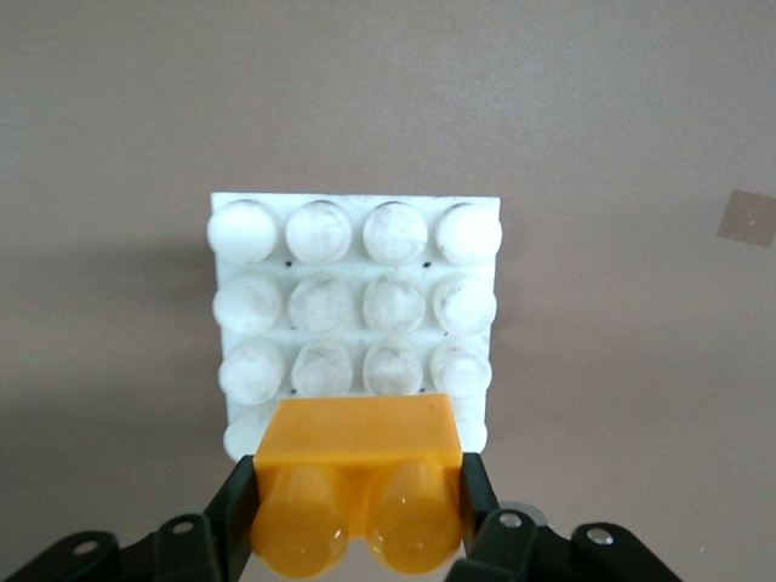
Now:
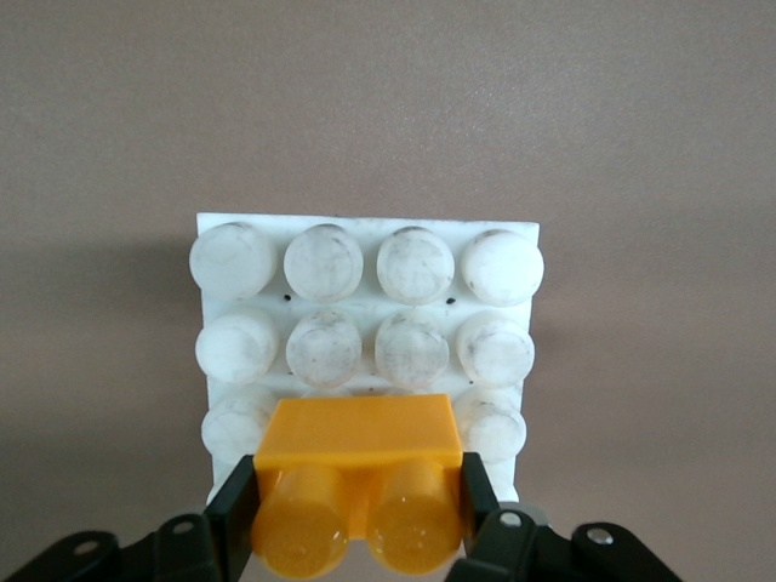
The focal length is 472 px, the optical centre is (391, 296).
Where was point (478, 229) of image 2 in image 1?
[448, 203]
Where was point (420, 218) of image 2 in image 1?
[399, 195]
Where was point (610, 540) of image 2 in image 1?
on the gripper
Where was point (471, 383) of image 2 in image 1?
[445, 335]
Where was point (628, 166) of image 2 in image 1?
[575, 148]
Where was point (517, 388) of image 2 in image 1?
[484, 338]
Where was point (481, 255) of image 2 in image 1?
[450, 223]
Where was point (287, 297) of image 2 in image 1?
[289, 263]
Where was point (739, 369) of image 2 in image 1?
[674, 321]
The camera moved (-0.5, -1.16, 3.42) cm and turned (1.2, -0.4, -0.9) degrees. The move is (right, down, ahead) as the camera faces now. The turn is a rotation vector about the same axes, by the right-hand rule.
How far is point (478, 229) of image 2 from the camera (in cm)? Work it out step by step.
Match in image 1: (448, 203)
Lens distortion: small
With the camera's turn undone = (448, 203) rotated by (-1.2, 0.4, 0.9) degrees = (452, 214)
Parallax in x = 452 - 478 = -26 px
Pixels from centre = 452 - 391 = 61 px
Depth = (focal length · move right - pixels from centre · move ahead) / parallax = (472 · (-0.5) - 61 · 3.42) / (-26) = (-236 - 208.62) / (-26) = -444.62 / (-26) = 17.1 cm
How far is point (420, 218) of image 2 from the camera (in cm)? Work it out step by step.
Match in image 1: (399, 195)
Lens distortion: small
With the camera's turn undone = (399, 195) rotated by (-1.2, 0.4, 0.9) degrees = (404, 205)
Parallax in x = 404 - 420 = -16 px
Pixels from centre = 404 - 391 = 13 px
Depth = (focal length · move right - pixels from centre · move ahead) / parallax = (472 · (-0.5) - 13 · 3.42) / (-16) = (-236 - 44.46) / (-16) = -280.46 / (-16) = 17.5 cm
